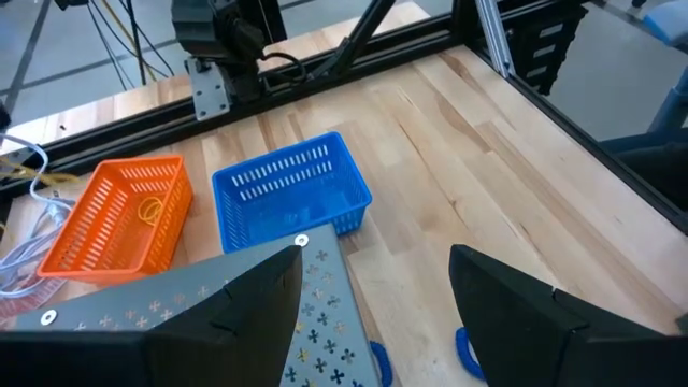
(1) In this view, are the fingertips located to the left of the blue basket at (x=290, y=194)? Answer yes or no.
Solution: no
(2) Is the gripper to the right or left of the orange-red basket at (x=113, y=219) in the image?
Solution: right
